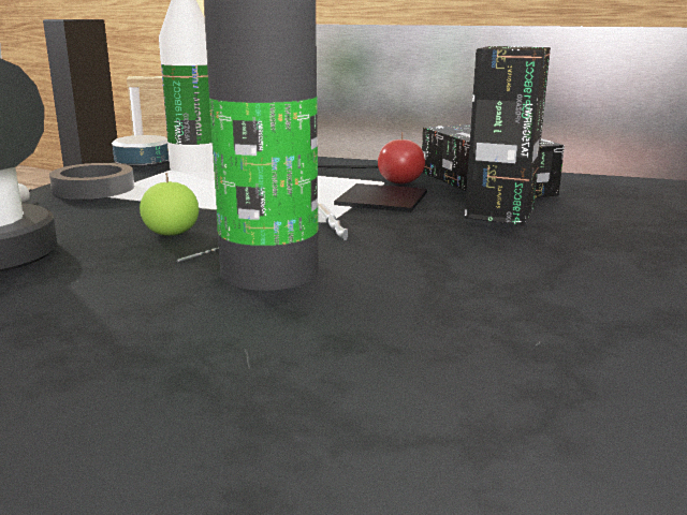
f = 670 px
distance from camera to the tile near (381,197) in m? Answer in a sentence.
By my estimate, the tile near (381,197) is 0.827m from the camera.
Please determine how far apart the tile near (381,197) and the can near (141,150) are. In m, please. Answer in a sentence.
Taking depth into account, the tile near (381,197) and the can near (141,150) are 0.402m apart.
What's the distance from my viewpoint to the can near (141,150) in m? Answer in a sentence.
By my estimate, the can near (141,150) is 1.007m from the camera.
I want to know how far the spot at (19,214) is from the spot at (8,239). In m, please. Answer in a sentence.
The Euclidean distance from the spot at (19,214) to the spot at (8,239) measures 0.049m.
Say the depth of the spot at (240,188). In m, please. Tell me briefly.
The spot at (240,188) is at a depth of 0.541m.
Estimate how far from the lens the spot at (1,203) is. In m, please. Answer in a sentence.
The distance between the camera and the spot at (1,203) comes out to 0.614m.
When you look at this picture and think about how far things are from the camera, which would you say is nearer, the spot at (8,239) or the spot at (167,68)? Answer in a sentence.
Between the spot at (8,239) and the spot at (167,68), the one that comes first in depth is the spot at (8,239).
